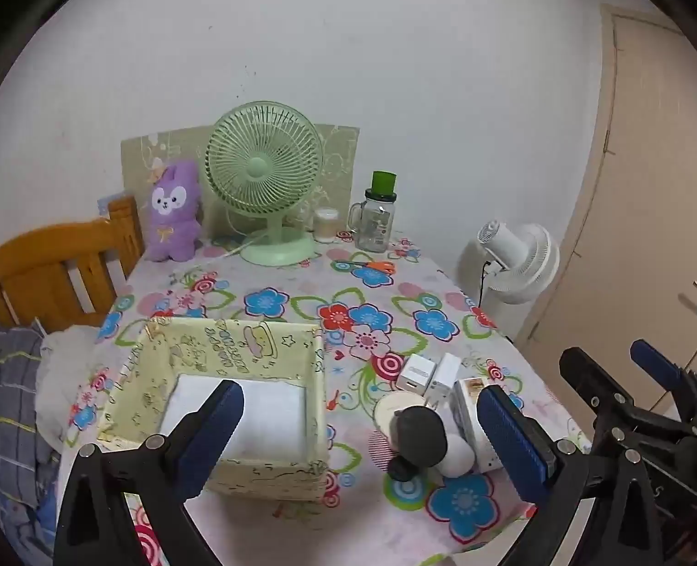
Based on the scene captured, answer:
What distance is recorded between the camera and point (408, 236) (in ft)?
2.783

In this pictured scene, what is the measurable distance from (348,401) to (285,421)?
8.1 cm

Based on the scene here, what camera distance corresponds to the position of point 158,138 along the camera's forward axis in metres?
0.481

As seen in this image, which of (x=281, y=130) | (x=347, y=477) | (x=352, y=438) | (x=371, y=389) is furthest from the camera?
(x=281, y=130)

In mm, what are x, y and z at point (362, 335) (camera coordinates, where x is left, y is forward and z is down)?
(-20, 421, 80)

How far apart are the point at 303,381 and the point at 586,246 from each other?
50.92 inches

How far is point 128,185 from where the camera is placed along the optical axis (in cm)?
50.6

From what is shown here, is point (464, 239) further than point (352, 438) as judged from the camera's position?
Yes

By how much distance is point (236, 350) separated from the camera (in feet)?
0.941

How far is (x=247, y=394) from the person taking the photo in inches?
11.63

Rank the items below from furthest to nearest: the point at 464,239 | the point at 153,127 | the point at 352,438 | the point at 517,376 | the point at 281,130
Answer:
the point at 464,239 > the point at 153,127 > the point at 281,130 > the point at 517,376 > the point at 352,438

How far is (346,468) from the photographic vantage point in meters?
0.244

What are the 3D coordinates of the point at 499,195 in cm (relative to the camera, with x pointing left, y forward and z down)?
(-52.7, 85.7, -31.6)

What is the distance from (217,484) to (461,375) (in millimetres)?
338

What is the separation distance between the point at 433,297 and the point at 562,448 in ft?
1.602

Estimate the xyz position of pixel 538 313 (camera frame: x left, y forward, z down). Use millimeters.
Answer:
(-978, 1206, 141)

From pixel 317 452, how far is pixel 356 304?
329 millimetres

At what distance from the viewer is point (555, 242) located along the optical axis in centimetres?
71.6

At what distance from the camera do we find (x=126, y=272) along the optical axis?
1.861 ft

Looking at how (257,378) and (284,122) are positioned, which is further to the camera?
(284,122)

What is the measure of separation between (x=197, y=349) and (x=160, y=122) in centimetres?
55.2

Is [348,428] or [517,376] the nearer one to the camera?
[348,428]

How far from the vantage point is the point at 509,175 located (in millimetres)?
819
